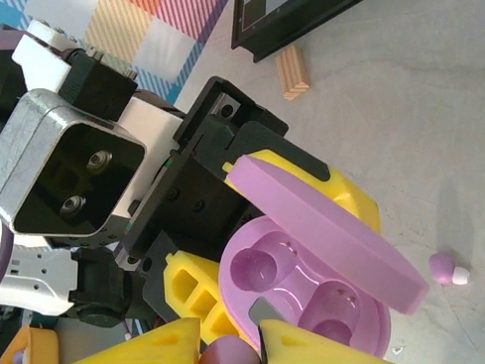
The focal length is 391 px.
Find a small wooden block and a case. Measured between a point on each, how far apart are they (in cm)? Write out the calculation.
Small wooden block: pixel (293, 72), depth ~ 43.7 cm
Case: pixel (309, 295), depth ~ 11.8 cm
Offset across the image ~ 17.3 cm
Depth offset = 43.7 - 11.8 = 31.9 cm
Total distance = sqrt(offset across the image**2 + depth offset**2) = sqrt(17.3**2 + 31.9**2) = 36.3 cm
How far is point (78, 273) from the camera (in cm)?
44.7
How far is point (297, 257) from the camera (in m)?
0.125
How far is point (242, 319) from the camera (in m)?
0.127
